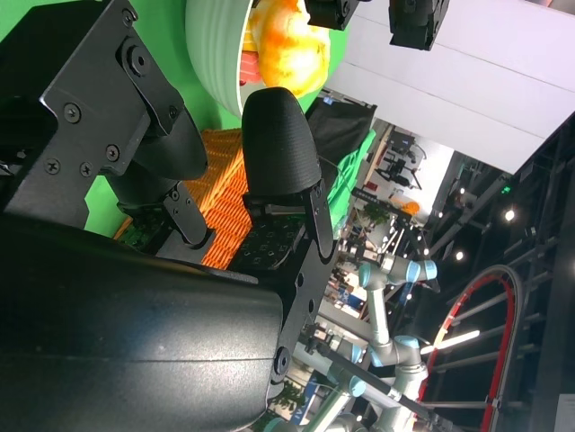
1. Say the depth of pixel column 109, row 14.
Roughly 6.5 cm.
2. Pixel column 74, row 202 is how far from pixel column 522, row 271?
Roughly 553.2 cm.
3. How far is pixel column 328, row 164 from where the picture was taken?
Roughly 118.6 cm.
4. Work out how far pixel column 109, row 14 is from pixel column 358, row 111.
Roughly 131.2 cm.
5. Which is nearer in depth, pixel column 74, row 202 or pixel column 508, row 364?
Pixel column 74, row 202.
6. I need to know: is pixel column 358, row 111 over 200 cm from the camera? Return a boolean.
False
